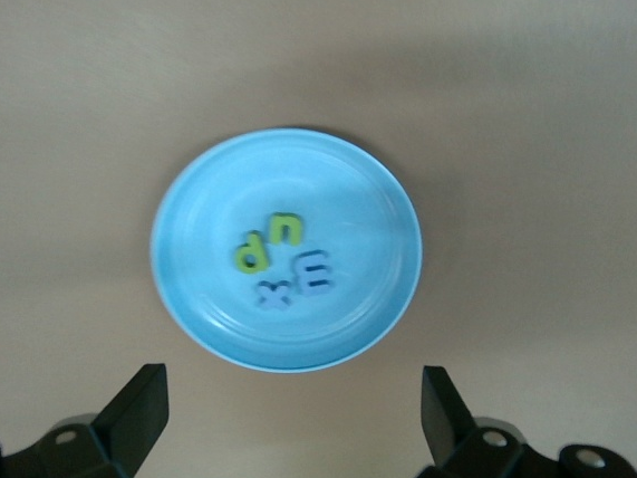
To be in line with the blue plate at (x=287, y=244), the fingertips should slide 1.7 centimeters left.
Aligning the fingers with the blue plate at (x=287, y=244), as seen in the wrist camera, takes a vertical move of 3.3 centimeters up.
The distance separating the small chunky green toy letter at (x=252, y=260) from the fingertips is 18.6 centimeters.
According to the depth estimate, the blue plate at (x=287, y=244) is 34.1 centimeters from the camera.
